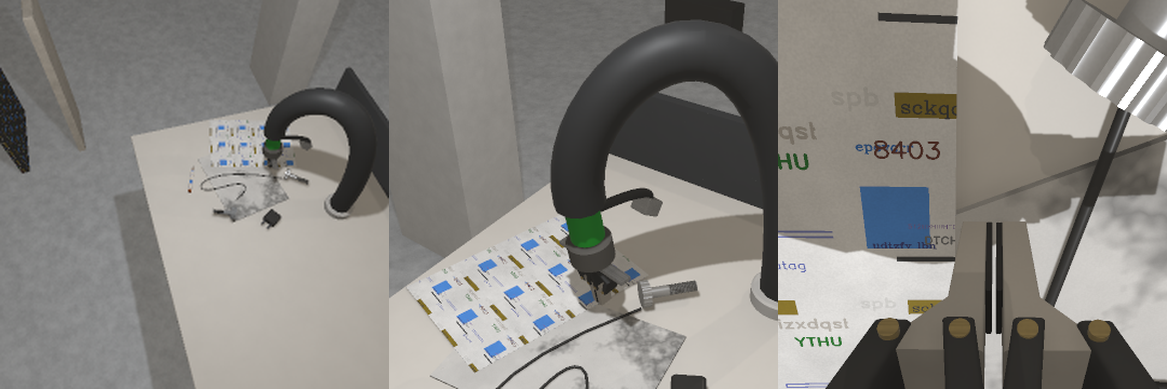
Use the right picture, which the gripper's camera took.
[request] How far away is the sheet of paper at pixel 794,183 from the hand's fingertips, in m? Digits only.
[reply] 0.063
